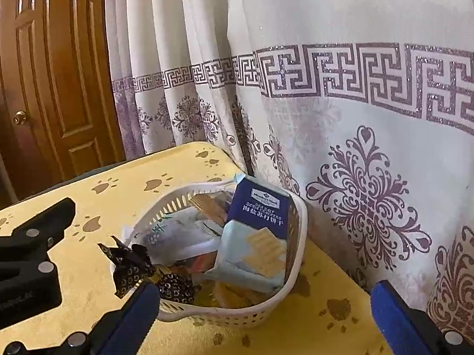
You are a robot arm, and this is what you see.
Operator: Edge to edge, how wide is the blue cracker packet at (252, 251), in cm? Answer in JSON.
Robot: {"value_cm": 5.4}
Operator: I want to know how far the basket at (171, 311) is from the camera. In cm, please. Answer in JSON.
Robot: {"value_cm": 17.0}
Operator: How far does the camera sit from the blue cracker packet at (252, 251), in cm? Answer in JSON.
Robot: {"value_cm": 19.9}
